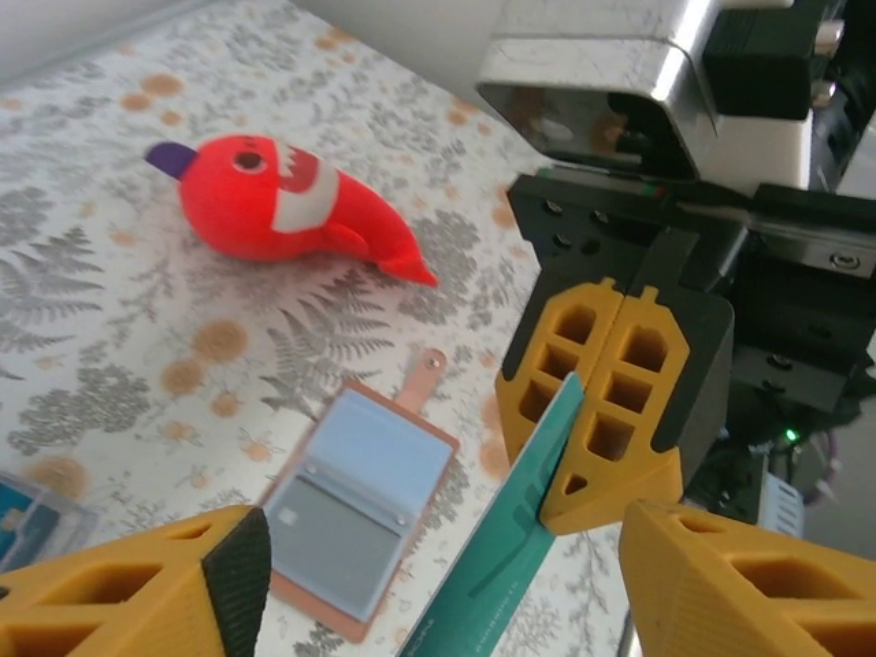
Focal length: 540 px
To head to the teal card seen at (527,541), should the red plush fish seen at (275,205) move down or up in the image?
down
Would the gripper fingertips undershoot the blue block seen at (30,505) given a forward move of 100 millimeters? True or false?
true
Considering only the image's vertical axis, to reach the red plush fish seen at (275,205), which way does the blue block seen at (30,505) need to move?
up
